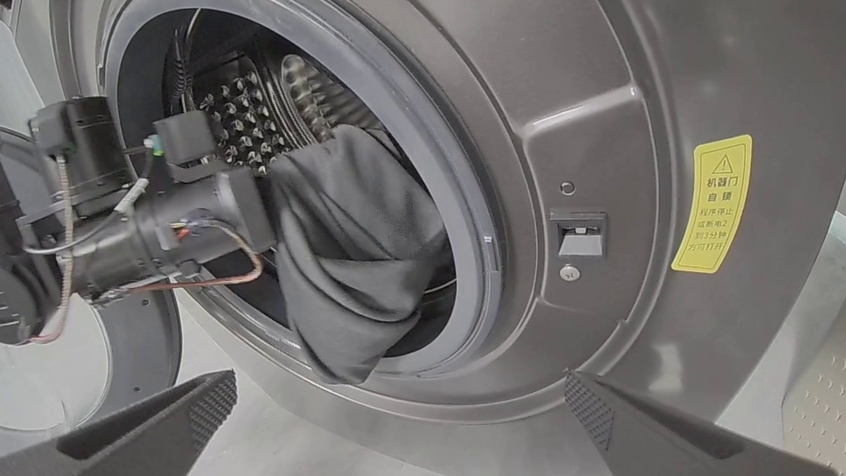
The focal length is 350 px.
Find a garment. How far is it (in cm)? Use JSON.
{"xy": [353, 253], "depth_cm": 21.6}
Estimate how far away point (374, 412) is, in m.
0.350
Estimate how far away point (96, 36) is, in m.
0.191
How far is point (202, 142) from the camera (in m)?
0.207
